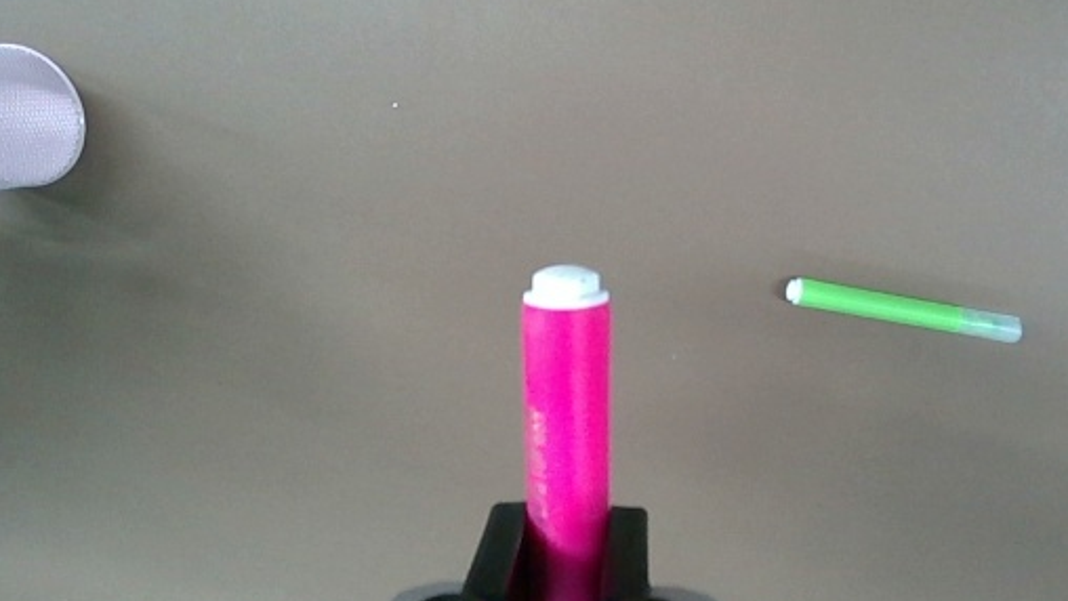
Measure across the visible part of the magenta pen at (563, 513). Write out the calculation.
Actual size ≈ 1.5 cm
Edges: (526, 513), (608, 513)
Size in pixels = 608 - 526 = 82 px
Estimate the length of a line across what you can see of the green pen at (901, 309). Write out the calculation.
Actual size ≈ 13.9 cm
Edges: (783, 288), (1023, 332)
Size in pixels = sqrt((1023 - 783)^2 + (332 - 288)^2) = 244 px
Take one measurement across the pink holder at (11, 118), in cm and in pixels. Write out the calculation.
Actual size ≈ 8.2 cm
Edges: (17, 45), (17, 188)
Size in pixels = 188 - 45 = 143 px
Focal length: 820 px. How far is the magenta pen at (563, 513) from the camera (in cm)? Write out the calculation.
Depth = focal length * actual size / size in pixels = 820 * 1.5 / 82 = 15.0 cm
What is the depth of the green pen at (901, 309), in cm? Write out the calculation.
Depth = focal length * actual size / size in pixels = 820 * 13.9 / 244 = 46.7 cm
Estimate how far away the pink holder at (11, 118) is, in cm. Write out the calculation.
Depth = focal length * actual size / size in pixels = 820 * 8.2 / 143 = 47.0 cm
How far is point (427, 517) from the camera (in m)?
0.516
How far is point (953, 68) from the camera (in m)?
0.437
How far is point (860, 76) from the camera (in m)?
0.441
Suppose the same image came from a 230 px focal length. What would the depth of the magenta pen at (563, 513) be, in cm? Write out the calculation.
Depth = focal length * actual size / size in pixels = 230 * 1.5 / 82 = 4.2 cm
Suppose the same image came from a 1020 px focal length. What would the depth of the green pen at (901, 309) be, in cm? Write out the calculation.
Depth = focal length * actual size / size in pixels = 1020 * 13.9 / 244 = 58.1 cm
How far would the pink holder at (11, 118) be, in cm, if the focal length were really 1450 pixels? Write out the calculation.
Depth = focal length * actual size / size in pixels = 1450 * 8.2 / 143 = 83.1 cm
